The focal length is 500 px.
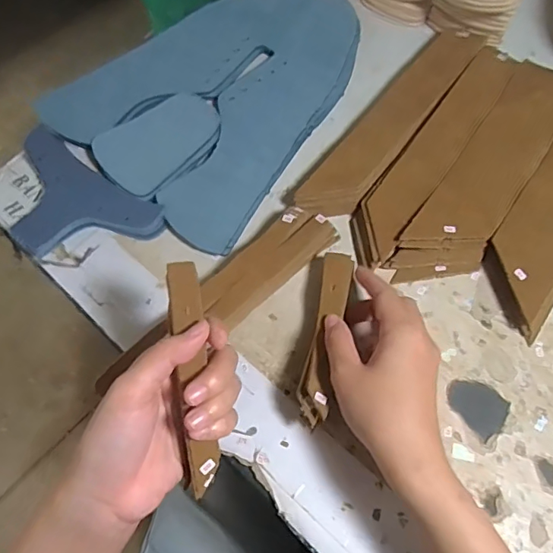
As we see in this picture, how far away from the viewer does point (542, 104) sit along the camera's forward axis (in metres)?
0.433

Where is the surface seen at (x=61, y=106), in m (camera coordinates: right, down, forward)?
(-0.194, -0.153, 0.449)

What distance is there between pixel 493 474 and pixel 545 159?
25.3 cm

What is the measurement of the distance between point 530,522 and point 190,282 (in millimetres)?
265

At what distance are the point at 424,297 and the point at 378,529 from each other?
16.7cm

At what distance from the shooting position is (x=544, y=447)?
0.339 m

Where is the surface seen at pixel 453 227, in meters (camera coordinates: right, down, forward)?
(0.134, -0.037, 0.379)

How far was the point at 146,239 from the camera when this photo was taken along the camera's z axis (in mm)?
411

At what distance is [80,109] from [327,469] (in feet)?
1.205

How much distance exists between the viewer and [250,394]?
0.355 metres

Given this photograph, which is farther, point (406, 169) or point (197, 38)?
point (197, 38)

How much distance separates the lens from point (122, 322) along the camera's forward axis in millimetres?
381

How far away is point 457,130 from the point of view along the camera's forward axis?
42.3 cm

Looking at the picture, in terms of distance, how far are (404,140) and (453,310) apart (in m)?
0.151

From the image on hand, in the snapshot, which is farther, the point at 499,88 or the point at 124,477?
the point at 499,88

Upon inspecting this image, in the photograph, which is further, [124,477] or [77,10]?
[77,10]

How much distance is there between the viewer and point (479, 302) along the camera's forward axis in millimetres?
384

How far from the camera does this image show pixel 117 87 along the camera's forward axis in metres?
0.460

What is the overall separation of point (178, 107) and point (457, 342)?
311 mm

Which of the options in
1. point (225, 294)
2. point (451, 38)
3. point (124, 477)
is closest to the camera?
point (124, 477)

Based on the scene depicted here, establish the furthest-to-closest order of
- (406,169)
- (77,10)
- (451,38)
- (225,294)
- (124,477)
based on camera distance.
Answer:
(77,10) > (451,38) > (406,169) > (225,294) > (124,477)

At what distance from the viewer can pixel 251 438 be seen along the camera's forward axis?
1.121 ft

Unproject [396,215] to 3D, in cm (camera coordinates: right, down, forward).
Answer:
(9.4, -4.8, 39.0)
